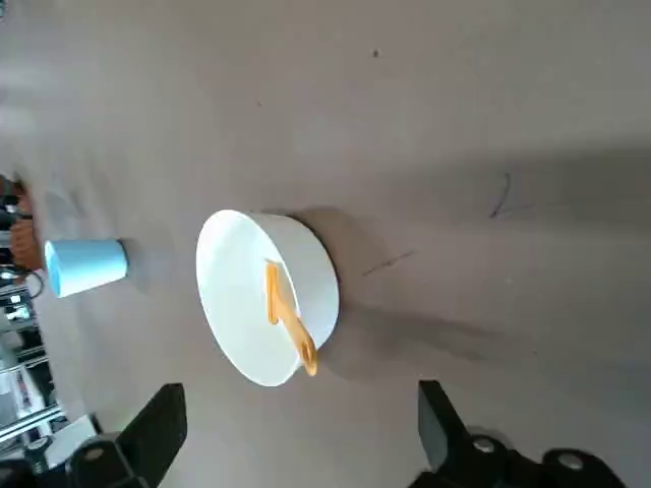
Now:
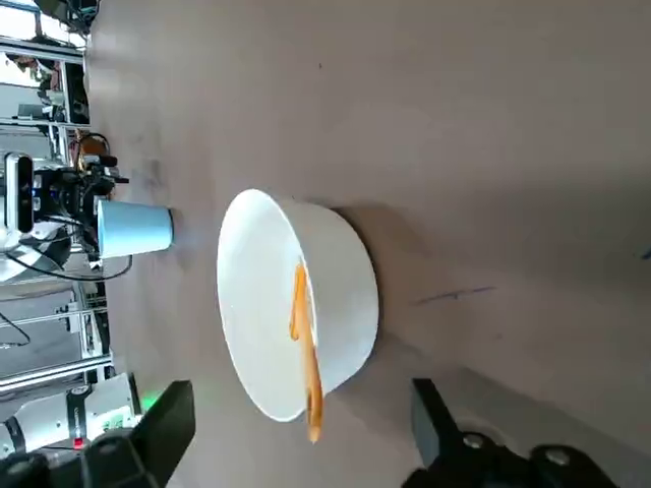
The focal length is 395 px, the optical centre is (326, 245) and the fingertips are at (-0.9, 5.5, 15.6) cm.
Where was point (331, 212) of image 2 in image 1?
[288, 218]
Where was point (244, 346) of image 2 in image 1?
[231, 337]
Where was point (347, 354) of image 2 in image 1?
[320, 324]
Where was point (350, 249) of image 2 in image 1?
[310, 244]
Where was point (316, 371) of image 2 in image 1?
[306, 331]
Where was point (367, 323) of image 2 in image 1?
[332, 298]
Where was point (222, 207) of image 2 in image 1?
[183, 230]
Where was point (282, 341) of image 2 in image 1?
[263, 327]
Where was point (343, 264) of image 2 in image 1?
[308, 256]
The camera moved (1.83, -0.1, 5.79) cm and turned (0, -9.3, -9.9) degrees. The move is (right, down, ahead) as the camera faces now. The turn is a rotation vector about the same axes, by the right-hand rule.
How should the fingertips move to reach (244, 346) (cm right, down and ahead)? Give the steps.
In image 1: (231, 337)
Lens distortion: small
Without the rotation = (231, 337) rotated by (0, 9.3, 9.9) degrees = (283, 323)
Parallax in x = 283 - 244 = 39 px
Pixels from centre = 283 - 326 = -43 px
Depth = (focal length * move right - pixels from centre * move ahead) / parallax = (395 * 1.83 - (-43) * 5.79) / 39 = (722.85 - (-248.97)) / 39 = 971.82 / 39 = 24.9 cm
Right of the camera = (x - centre x) * depth / focal length = (244 - 326) * 24.9 / 395 = -5.2 cm
Down from the camera = (y - centre y) * depth / focal length = (346 - 245) * 24.9 / 395 = 6.4 cm
Offset = (right, down, depth) - fingertips = (-5.2, 6.4, 24.9) - (-0.9, 5.5, 15.6) = (-4.3, 0.9, 9.3) cm
Between the fingers? no
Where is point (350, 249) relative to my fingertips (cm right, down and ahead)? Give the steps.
In image 1: (310, 244)
Lens distortion: small
Without the rotation = (310, 244) rotated by (0, 9.3, 9.9) degrees = (374, 247)
Parallax in x = 374 - 350 = 24 px
Pixels from centre = 374 - 326 = 48 px
Depth = (focal length * move right - pixels from centre * move ahead) / parallax = (395 * 1.83 - 48 * 5.79) / 24 = (722.85 - 277.92) / 24 = 444.93 / 24 = 18.5 cm
Right of the camera = (x - centre x) * depth / focal length = (350 - 326) * 18.5 / 395 = 1.1 cm
Down from the camera = (y - centre y) * depth / focal length = (249 - 245) * 18.5 / 395 = 0.2 cm
Offset = (right, down, depth) - fingertips = (1.1, 0.2, 18.5) - (-0.9, 5.5, 15.6) = (2.0, -5.3, 2.9) cm
Between the fingers? no
